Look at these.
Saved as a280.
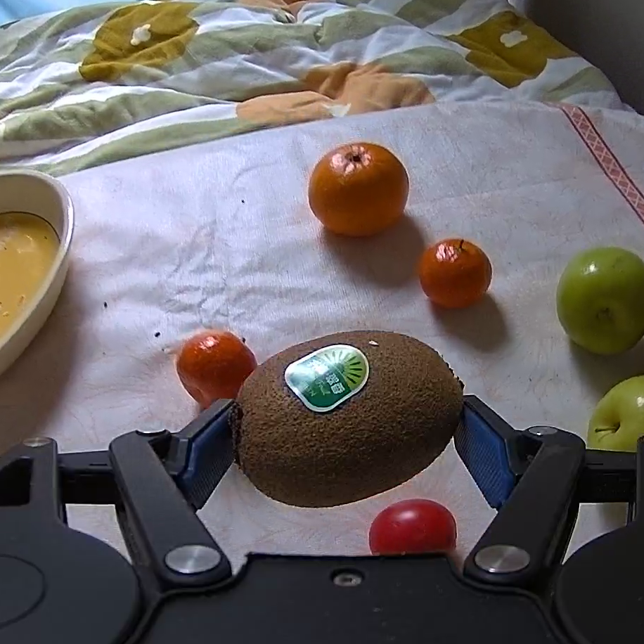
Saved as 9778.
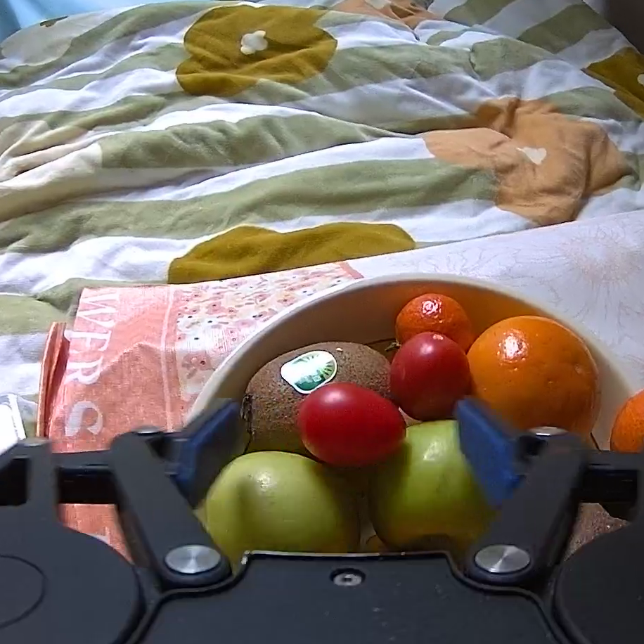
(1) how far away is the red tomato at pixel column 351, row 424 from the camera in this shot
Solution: Somewhere near 16.4 cm.
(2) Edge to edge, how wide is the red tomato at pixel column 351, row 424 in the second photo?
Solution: I'd say 3.6 cm.
